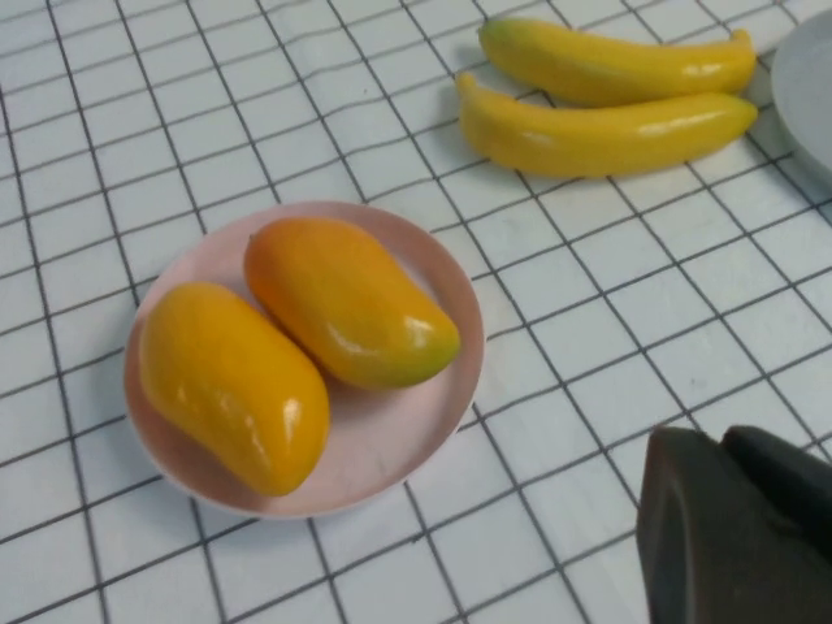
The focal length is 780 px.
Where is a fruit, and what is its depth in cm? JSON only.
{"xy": [224, 376], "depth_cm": 34.3}
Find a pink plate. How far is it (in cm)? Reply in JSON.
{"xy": [385, 434], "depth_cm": 38.3}
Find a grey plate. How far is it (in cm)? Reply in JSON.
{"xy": [801, 70], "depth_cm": 49.9}
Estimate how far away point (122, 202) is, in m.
0.479
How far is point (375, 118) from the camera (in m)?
0.504
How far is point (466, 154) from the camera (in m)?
0.483
